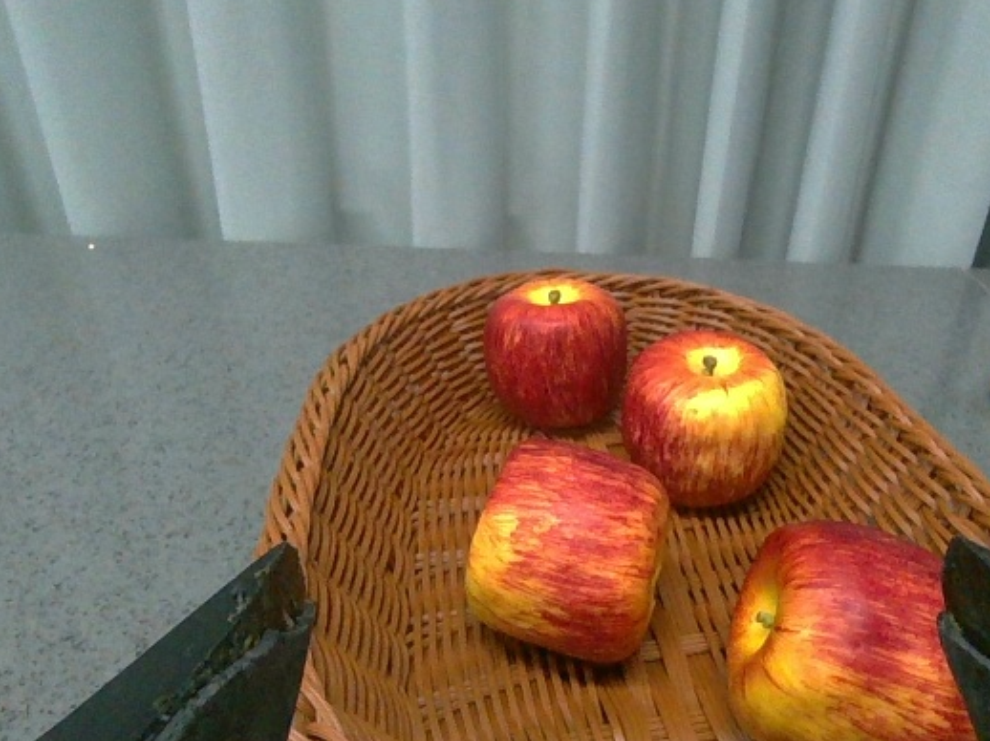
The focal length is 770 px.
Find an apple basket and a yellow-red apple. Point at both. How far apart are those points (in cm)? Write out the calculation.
Apple basket: pixel (436, 724), depth ≈ 23.7 cm
Yellow-red apple: pixel (704, 400), depth ≈ 29.9 cm
Gap in the image plane ≈ 13.9 cm
Depth gap = 29.9 − 23.7 = 6.2 cm
Total distance = √(gap in the image plane² + depth gap²) = √(13.9² + 6.2²) = 15.2 cm
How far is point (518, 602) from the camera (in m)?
0.230
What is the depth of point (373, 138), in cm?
65.6
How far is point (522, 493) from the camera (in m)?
0.229
